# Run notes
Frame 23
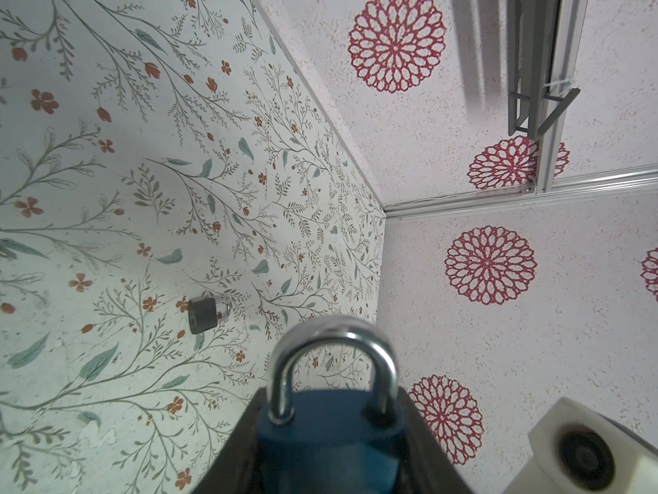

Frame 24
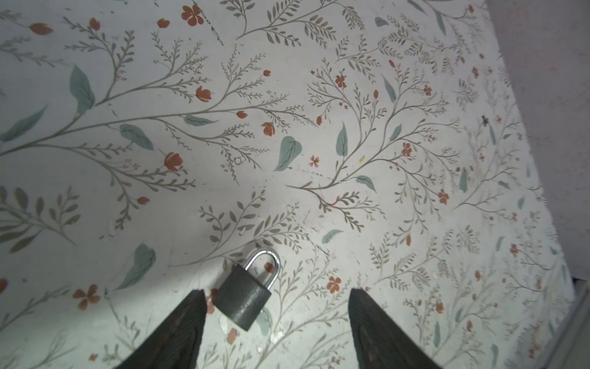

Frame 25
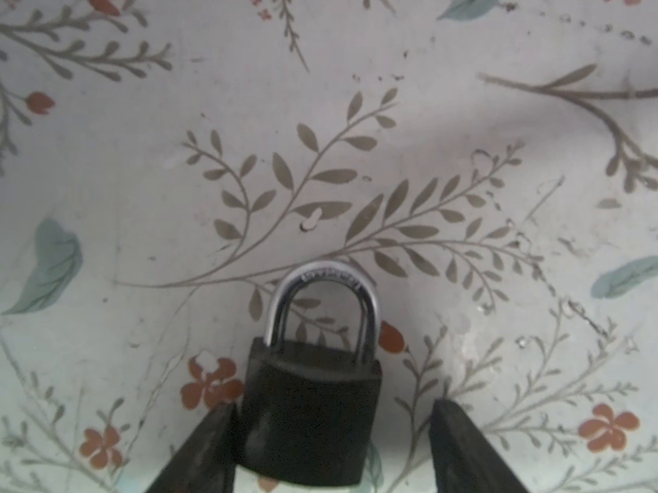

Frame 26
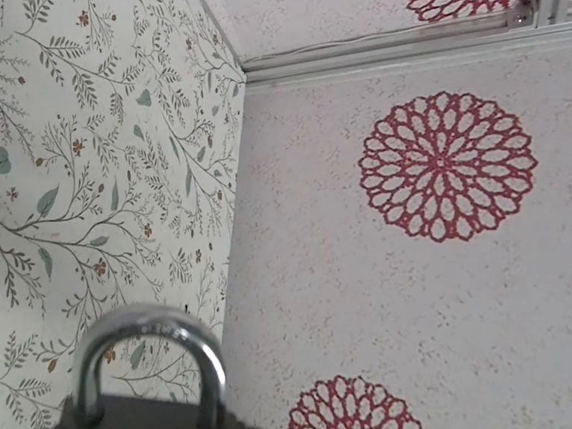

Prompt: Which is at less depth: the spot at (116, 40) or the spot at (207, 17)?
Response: the spot at (116, 40)

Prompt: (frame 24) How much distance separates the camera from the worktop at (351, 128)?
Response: 8.2 inches

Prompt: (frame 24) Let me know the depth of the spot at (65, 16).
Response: 5.2 inches

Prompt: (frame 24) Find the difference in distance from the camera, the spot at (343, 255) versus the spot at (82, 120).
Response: 2.3 inches

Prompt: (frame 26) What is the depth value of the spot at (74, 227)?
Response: 16.0 inches

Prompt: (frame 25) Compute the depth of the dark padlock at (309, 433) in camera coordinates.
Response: 3.3 inches

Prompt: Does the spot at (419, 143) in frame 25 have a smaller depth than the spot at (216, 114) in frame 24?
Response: yep

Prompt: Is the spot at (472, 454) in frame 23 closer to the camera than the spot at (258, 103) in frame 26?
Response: yep

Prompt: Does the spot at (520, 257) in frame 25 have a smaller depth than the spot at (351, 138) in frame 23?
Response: yep

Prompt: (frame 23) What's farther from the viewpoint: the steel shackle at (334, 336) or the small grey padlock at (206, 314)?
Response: the small grey padlock

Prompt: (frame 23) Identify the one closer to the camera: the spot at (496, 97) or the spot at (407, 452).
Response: the spot at (407, 452)

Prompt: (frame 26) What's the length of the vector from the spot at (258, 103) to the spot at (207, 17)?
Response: 8.1 inches

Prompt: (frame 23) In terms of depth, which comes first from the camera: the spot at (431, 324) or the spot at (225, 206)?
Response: the spot at (225, 206)

